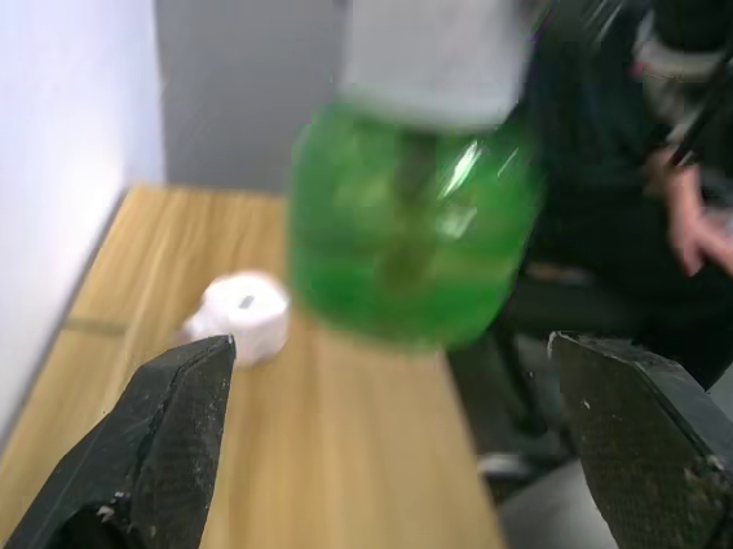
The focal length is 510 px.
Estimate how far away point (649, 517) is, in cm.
7.0
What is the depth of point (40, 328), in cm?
32.6
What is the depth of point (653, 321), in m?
0.895
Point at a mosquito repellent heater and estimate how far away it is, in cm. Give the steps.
Position in the image: (248, 314)
Edge pixels: (203, 296), (285, 335)
Span in pixels = sqrt((285 - 203)^2 + (335 - 296)^2) = 91 px
Actual span ≈ 6.8 cm
Distance = focal length * actual span / span in pixels = 510 * 6.8 / 91 = 38.1 cm
